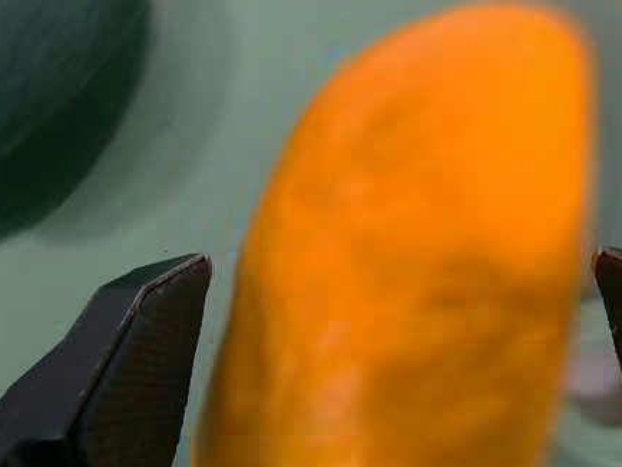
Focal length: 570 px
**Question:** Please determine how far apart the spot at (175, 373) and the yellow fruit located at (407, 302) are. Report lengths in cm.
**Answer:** Best guess: 3.4 centimetres.

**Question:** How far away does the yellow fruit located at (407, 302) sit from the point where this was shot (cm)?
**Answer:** Estimated at 7.7 centimetres.

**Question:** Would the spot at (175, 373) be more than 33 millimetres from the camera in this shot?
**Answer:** Yes

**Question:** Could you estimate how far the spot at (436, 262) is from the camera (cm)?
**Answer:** Its depth is about 7.9 centimetres.

